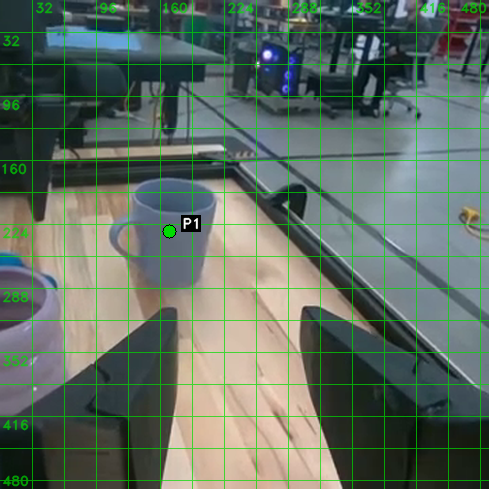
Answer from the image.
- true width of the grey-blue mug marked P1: 3.8 in.
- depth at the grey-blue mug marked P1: 17.4 in.
